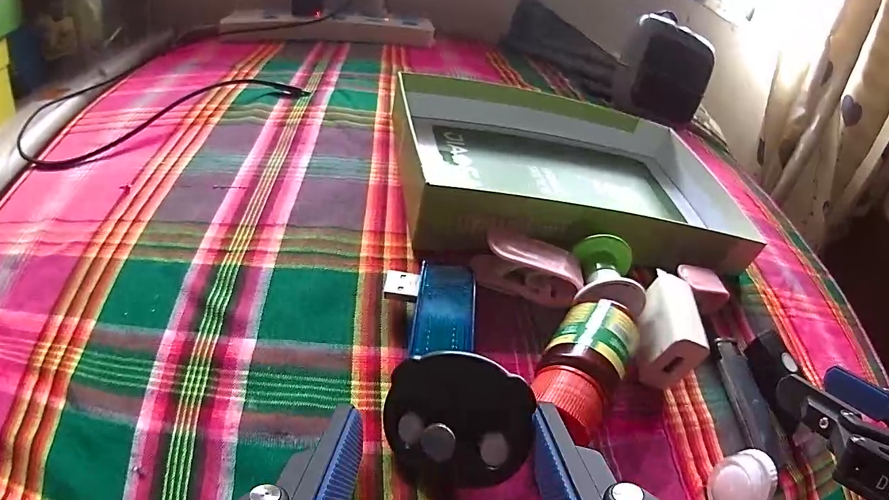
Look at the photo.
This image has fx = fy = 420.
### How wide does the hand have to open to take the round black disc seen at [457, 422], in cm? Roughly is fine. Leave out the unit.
4

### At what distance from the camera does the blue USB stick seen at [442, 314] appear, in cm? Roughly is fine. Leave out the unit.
15

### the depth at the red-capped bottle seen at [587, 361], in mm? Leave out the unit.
129

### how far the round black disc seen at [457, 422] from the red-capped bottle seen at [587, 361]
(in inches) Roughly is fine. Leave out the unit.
2

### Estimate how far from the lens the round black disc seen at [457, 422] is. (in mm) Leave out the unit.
114

